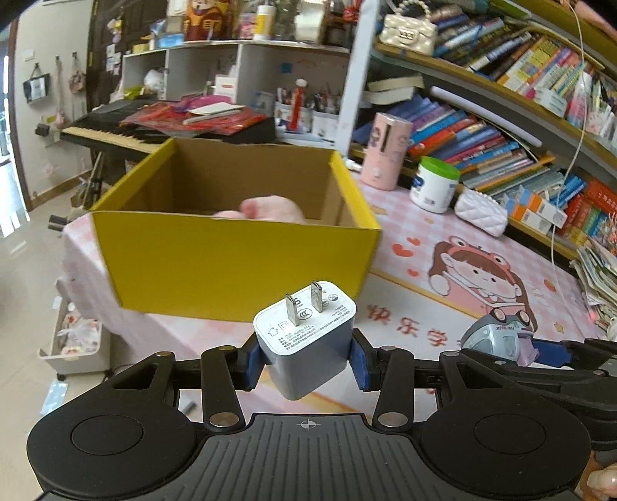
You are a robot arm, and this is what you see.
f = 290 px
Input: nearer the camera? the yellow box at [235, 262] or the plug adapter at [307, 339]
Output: The plug adapter.
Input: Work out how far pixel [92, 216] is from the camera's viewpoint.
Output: I'd say 18.5 centimeters.
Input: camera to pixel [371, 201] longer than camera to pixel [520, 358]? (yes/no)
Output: Yes.
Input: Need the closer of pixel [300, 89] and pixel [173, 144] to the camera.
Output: Pixel [173, 144], by the look of it.
